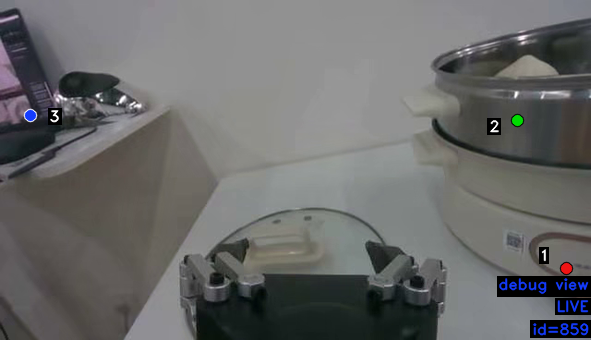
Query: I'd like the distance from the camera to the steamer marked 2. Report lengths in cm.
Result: Looks like 26 cm.
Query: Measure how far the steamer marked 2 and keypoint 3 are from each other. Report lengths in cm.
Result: It's about 95 cm.
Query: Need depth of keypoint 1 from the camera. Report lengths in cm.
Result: 28 cm or so.
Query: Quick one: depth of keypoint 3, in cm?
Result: Approximately 72 cm.
